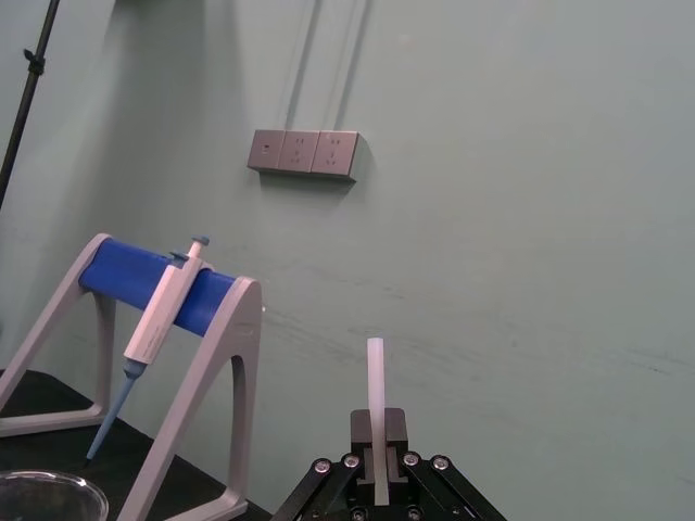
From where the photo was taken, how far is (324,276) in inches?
32.92

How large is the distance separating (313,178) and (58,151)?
1059mm

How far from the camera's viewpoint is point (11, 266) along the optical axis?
145.1 cm

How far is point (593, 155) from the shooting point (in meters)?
0.640

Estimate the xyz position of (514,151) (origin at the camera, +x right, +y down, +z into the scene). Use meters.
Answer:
(0.266, -0.190, 0.697)

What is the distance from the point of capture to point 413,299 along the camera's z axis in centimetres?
74.3

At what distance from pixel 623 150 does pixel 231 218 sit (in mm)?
764

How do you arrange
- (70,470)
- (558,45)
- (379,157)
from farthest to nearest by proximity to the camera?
(379,157)
(558,45)
(70,470)

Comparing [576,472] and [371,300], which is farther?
[371,300]

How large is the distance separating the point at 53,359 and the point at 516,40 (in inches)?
57.76

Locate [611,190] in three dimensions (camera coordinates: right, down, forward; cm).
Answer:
(38.1, -11.3, 62.1)

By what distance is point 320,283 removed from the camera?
0.838 meters

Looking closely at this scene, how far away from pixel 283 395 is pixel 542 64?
2.457ft

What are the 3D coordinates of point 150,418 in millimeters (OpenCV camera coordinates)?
(-486, 365, 1024)

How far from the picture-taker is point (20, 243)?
4.738 feet

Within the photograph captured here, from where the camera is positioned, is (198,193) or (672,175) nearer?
(672,175)

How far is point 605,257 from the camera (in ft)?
2.014

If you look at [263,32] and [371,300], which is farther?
[263,32]

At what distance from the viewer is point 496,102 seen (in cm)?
72.1

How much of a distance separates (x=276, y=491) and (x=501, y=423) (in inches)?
17.77

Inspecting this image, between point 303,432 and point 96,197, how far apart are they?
96.2cm

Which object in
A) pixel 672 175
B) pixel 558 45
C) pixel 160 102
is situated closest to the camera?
pixel 672 175

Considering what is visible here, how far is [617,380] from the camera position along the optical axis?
58.6 cm
